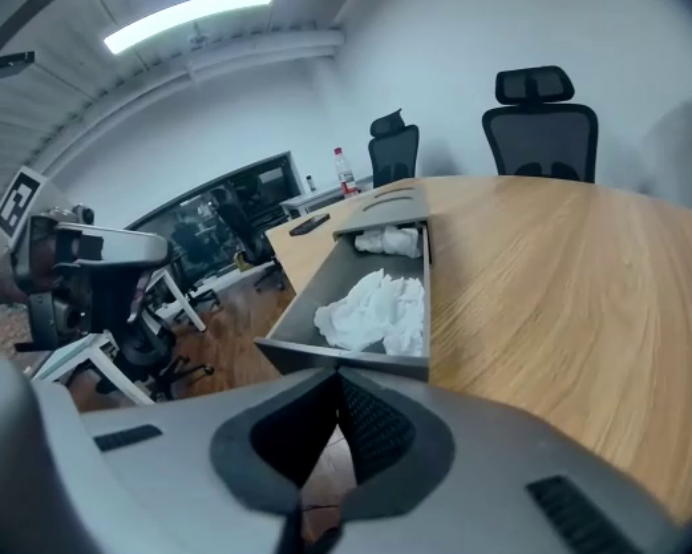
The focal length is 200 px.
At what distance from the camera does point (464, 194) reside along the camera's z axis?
486mm

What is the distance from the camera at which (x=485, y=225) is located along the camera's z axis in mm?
299

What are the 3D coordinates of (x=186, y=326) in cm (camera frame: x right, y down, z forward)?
(-187.8, 59.7, 195.2)

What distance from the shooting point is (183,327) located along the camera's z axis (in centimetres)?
193.2

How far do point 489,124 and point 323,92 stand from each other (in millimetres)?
2545

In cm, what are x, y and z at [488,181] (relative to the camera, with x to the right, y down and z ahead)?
(48.0, -31.6, 55.7)

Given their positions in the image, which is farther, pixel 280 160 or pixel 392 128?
pixel 280 160

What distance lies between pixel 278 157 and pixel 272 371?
2.548 m

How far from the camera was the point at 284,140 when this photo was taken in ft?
7.454

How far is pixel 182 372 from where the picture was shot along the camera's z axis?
3.607ft

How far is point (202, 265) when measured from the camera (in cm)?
256.1

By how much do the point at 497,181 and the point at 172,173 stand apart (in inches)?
122.98

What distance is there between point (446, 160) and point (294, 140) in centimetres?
195.9

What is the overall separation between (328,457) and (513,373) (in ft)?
3.381

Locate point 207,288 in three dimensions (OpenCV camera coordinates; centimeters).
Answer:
(-205.8, 19.0, 262.1)

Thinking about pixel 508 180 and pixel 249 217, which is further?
pixel 249 217

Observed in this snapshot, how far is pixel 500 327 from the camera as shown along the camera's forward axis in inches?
5.55

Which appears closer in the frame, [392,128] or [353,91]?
[392,128]

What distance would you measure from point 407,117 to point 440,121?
0.369 meters

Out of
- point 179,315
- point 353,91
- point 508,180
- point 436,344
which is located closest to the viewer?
point 436,344

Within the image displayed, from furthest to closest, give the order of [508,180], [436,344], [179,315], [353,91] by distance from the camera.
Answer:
1. [179,315]
2. [353,91]
3. [508,180]
4. [436,344]

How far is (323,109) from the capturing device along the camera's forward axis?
7.521 feet

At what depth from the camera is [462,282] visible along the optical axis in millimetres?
202
